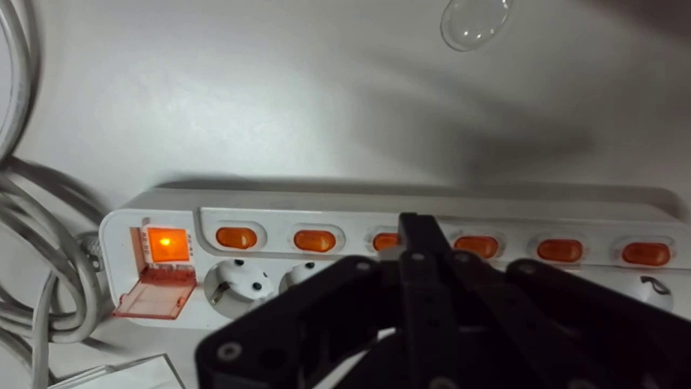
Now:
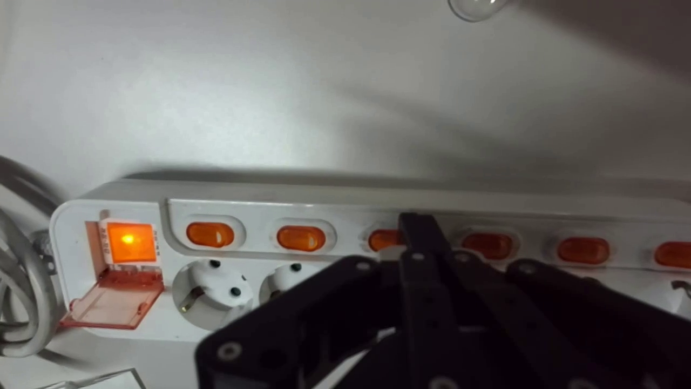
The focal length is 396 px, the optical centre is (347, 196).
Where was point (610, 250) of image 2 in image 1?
[583, 250]
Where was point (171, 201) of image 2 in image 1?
[203, 209]
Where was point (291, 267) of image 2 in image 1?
[306, 265]
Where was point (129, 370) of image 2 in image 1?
[162, 355]
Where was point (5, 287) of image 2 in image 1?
[54, 282]
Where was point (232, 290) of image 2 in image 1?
[254, 285]
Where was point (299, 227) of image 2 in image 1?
[313, 231]
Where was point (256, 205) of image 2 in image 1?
[276, 212]
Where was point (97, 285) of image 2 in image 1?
[139, 281]
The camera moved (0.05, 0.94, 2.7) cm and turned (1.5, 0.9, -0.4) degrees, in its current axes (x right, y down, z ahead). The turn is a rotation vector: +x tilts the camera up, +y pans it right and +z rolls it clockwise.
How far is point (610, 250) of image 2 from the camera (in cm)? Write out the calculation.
Same point in image 1: (583, 250)
Lens distortion: small
Corrected for the turn = (583, 250) rotated by (-1.5, -0.9, 0.4) degrees = (575, 262)
Parallax in x = 575 - 610 = -35 px
Pixels from centre = 575 - 347 = 228 px
Depth = (focal length × move right - pixels from centre × move ahead) / parallax = (396 × 0.05 - 228 × 2.7) / (-35) = (19.8 - 615.6) / (-35) = -595.8 / (-35) = 17.0 cm
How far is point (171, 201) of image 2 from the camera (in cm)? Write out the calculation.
Same point in image 1: (203, 209)
Lens distortion: small
Corrected for the turn = (203, 209) rotated by (-1.5, -0.9, 0.4) degrees = (196, 218)
Parallax in x = 196 - 171 = 25 px
Pixels from centre = 196 - 347 = -151 px
Depth = (focal length × move right - pixels from centre × move ahead) / parallax = (396 × 0.05 - (-151) × 2.7) / 25 = (19.8 - (-407.7)) / 25 = 427.5 / 25 = 17.1 cm
